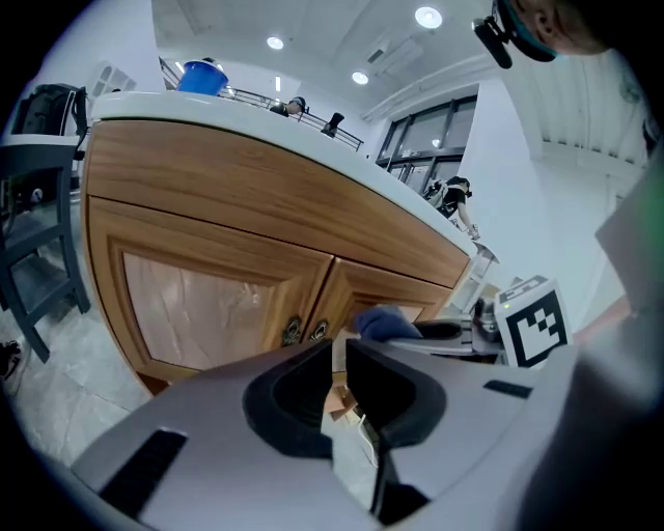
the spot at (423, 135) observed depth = 3.083 meters
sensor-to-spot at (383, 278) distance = 0.190 meters
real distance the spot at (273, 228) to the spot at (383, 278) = 0.138 meters
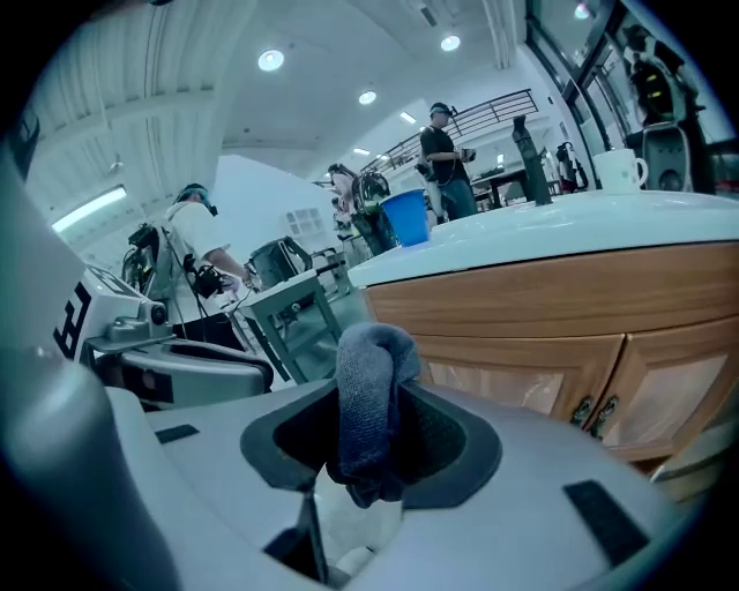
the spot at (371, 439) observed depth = 0.077 meters
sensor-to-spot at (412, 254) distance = 0.170 meters
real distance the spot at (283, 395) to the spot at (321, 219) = 4.485 meters
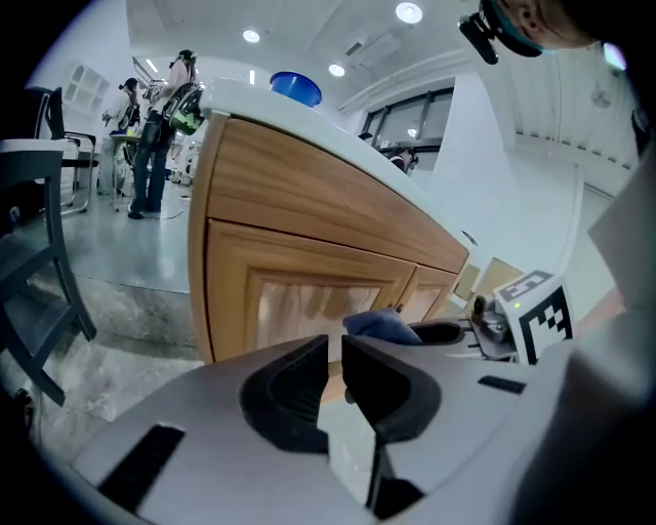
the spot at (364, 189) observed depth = 0.135 meters
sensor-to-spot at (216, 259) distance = 0.107 meters
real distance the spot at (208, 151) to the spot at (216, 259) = 0.079 meters
